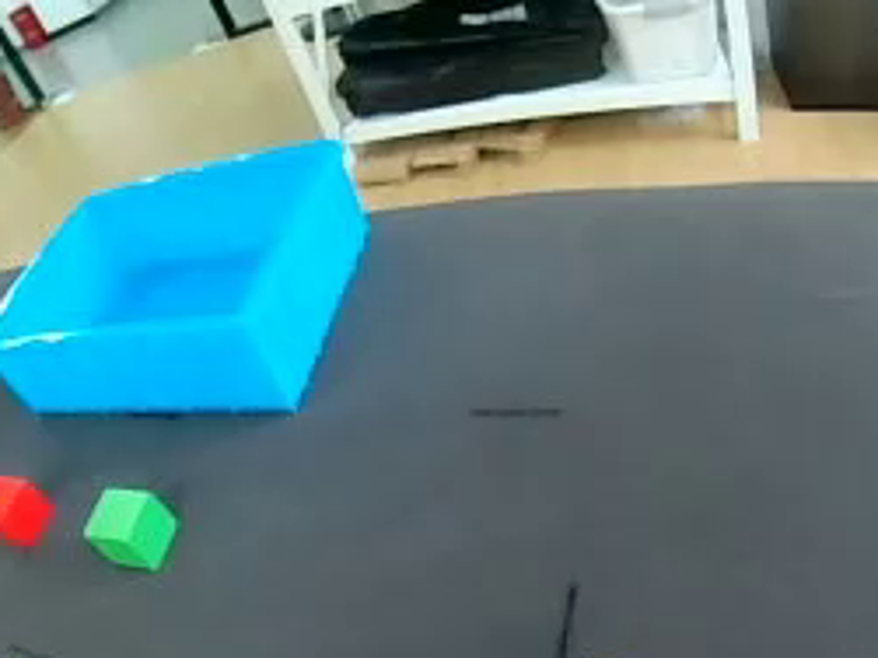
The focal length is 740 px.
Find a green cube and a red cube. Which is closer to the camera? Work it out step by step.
Green cube: pixel (131, 526), depth ≈ 35.0 cm
Red cube: pixel (12, 509), depth ≈ 40.3 cm
Comparison: 35.0 < 40.3
Closer to the camera: green cube
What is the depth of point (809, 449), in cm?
27.0
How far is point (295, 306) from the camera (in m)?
0.393
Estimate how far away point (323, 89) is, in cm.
189.5
